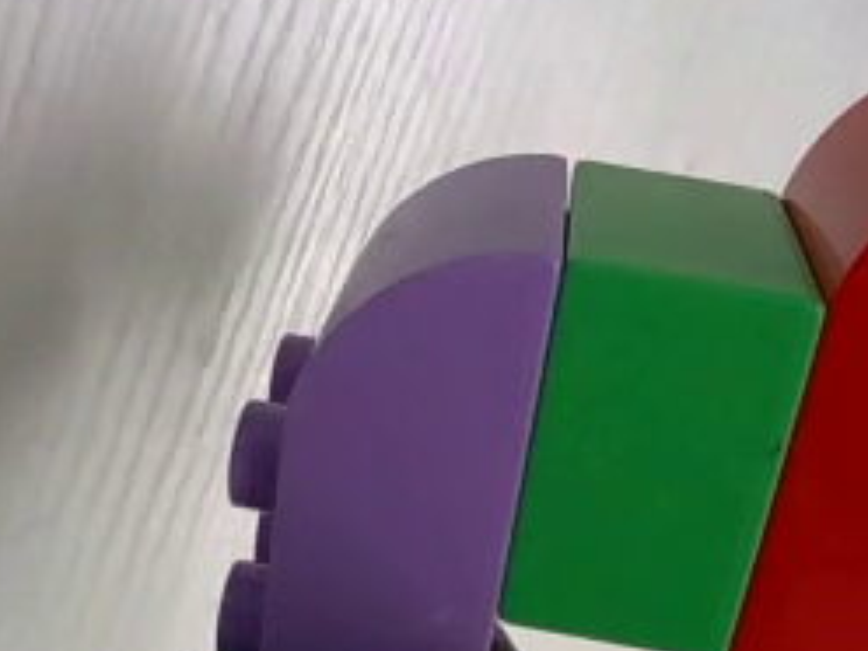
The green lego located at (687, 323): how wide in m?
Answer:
Probably around 0.019 meters.
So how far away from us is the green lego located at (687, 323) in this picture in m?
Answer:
The depth is 0.101 meters.
